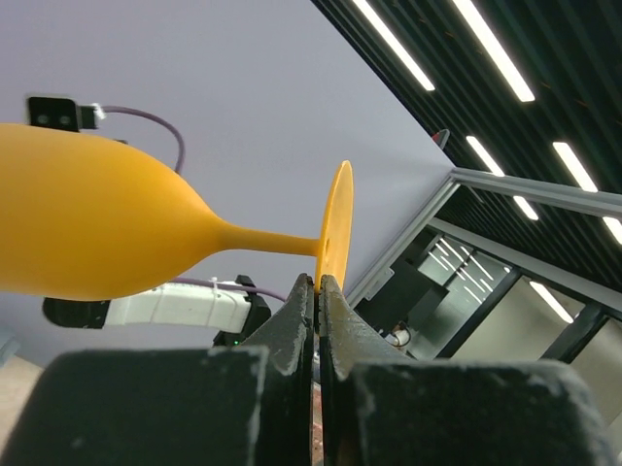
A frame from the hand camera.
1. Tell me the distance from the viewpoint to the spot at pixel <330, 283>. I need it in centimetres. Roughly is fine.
13 centimetres.
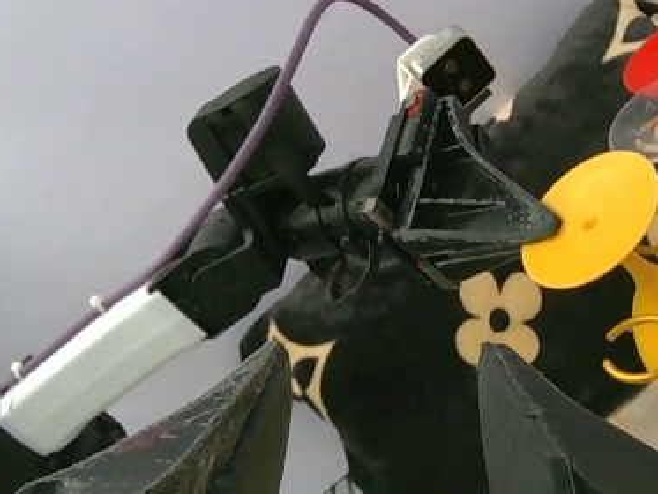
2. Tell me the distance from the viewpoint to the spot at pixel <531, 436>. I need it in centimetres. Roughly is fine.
9 centimetres.
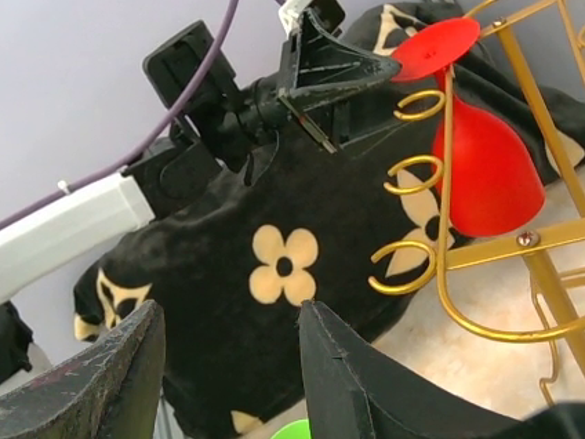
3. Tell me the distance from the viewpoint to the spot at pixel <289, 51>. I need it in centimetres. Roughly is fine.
45 centimetres.
